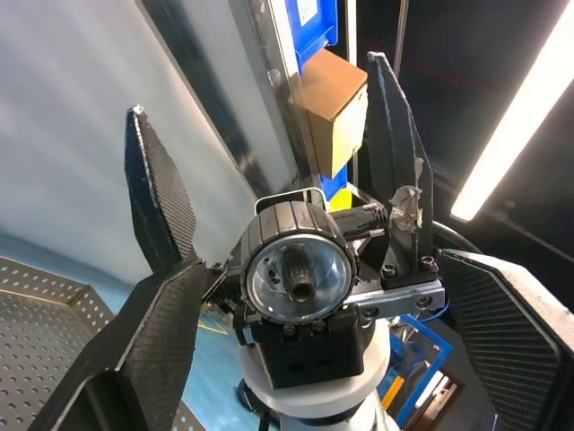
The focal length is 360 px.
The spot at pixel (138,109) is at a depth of 104 mm.
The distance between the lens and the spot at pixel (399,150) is 101 mm.
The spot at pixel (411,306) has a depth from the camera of 122 mm.
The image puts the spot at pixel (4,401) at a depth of 360 mm.
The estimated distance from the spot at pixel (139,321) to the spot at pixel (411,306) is 90 mm.
